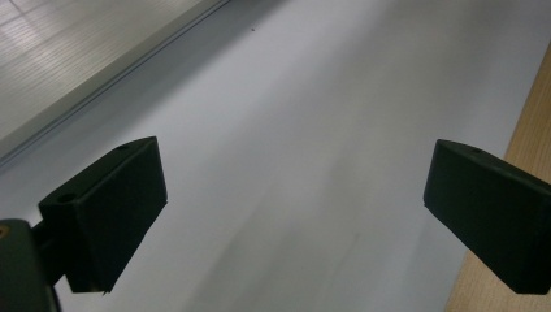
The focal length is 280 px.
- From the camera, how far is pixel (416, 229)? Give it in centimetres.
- The range from the camera to pixel (416, 229) is 14cm.
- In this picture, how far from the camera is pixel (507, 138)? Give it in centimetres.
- Pixel (507, 138) sits 16cm from the camera.
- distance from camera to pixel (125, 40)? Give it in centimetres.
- The depth of pixel (125, 40) is 21cm.
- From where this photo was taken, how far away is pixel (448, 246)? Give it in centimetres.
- From where the picture was taken, pixel (448, 246) is about 13cm away.
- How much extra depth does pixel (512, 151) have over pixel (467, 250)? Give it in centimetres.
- Along the optical axis, pixel (512, 151) is offset behind pixel (467, 250) by 3cm.
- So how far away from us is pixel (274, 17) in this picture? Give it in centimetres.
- Relative to the camera, pixel (274, 17) sits at a depth of 24cm.
